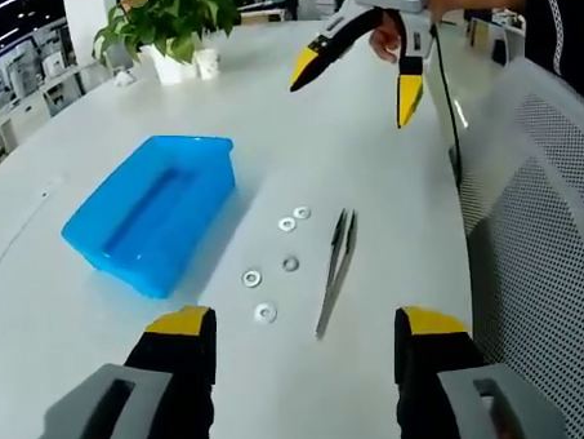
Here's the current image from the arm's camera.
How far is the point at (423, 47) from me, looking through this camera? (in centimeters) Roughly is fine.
about 20 cm

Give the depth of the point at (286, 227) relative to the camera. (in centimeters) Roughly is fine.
about 24 cm

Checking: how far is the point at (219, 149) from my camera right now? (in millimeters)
about 264 mm

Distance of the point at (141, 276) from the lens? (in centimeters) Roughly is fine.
about 17 cm

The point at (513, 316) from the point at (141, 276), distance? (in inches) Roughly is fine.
about 11 in

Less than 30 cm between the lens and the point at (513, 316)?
yes

